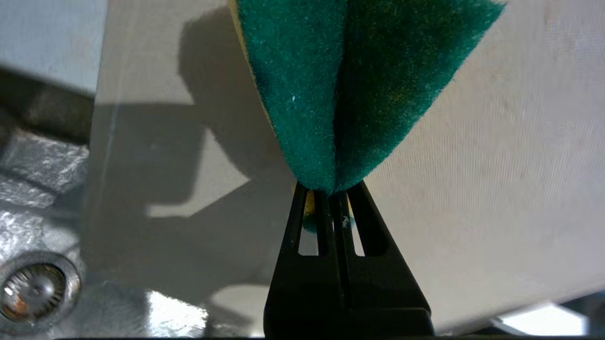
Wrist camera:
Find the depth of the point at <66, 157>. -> The camera is 52.1 centimetres from the point at <66, 157>.
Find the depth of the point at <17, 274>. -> The camera is 47.0 centimetres from the point at <17, 274>.
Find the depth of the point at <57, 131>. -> The camera is 50.0 centimetres from the point at <57, 131>.
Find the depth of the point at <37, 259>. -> The camera is 48.2 centimetres from the point at <37, 259>.
